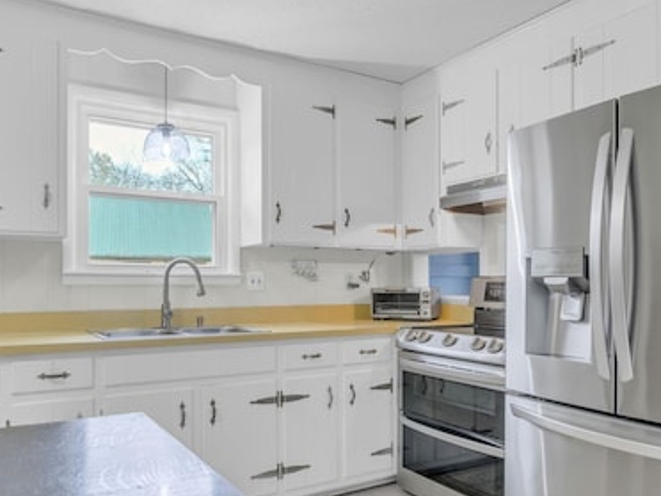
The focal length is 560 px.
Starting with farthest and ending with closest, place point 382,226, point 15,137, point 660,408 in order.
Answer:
point 382,226, point 15,137, point 660,408

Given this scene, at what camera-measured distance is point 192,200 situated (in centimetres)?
331

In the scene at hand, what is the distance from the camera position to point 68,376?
2205 mm

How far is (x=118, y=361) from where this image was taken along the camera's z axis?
2.33m

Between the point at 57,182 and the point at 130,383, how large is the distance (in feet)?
3.31

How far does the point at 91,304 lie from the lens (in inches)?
112

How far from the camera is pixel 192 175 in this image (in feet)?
11.0

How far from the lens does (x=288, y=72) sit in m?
3.32

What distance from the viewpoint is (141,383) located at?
238 centimetres

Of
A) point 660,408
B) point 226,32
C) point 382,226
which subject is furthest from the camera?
point 382,226

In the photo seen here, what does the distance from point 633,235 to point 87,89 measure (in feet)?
8.69

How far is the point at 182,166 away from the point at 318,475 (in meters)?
1.93

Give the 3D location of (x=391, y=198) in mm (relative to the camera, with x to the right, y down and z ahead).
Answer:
(371, -311, 3688)

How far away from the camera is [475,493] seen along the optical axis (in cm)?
267

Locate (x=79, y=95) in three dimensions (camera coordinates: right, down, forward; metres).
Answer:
(-1.38, -0.84, 2.95)

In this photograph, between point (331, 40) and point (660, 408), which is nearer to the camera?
point (660, 408)

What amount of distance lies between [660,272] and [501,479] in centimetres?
116

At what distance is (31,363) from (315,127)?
2.06 metres

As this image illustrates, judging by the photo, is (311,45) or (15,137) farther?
(311,45)

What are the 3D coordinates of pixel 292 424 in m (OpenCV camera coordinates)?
(-0.21, 0.91, 2.81)

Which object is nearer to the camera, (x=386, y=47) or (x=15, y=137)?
(x=15, y=137)

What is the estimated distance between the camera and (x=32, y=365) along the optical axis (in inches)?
84.1

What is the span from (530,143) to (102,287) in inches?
85.8
